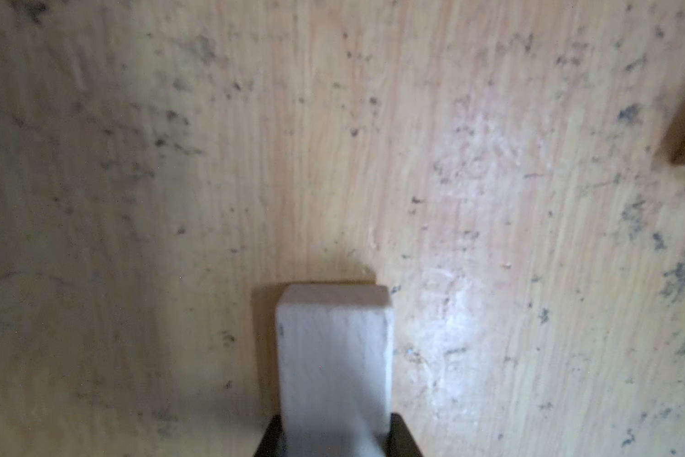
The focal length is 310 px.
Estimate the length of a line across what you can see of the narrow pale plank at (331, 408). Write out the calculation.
Real size ~ 2.8 cm
Edges: (281, 408), (390, 408)
Size in the image = 390 - 281 = 109 px
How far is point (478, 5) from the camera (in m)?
0.072
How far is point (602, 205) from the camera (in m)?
0.088
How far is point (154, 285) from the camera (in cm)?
8.4
